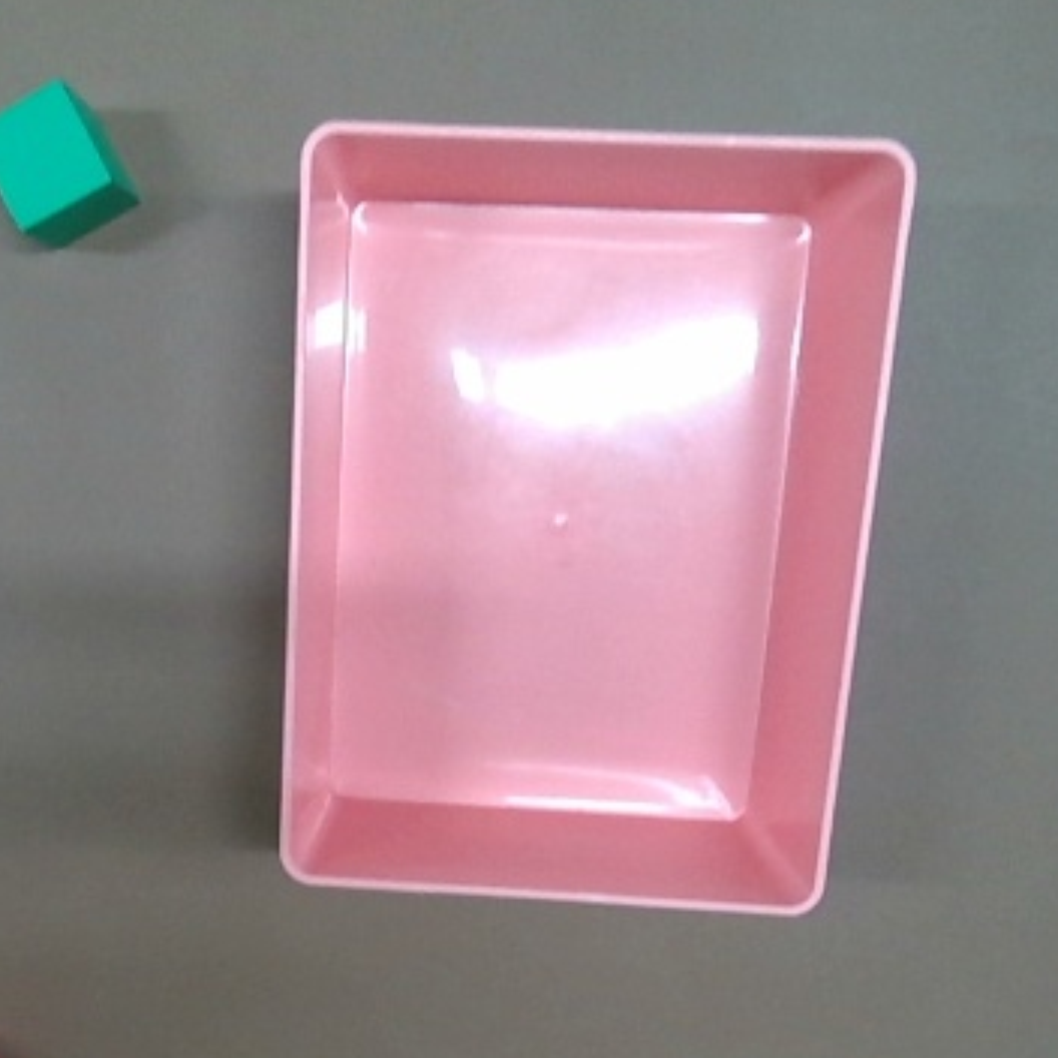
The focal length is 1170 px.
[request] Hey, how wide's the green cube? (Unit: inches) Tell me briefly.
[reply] Measured across, the green cube comes to 2.1 inches.
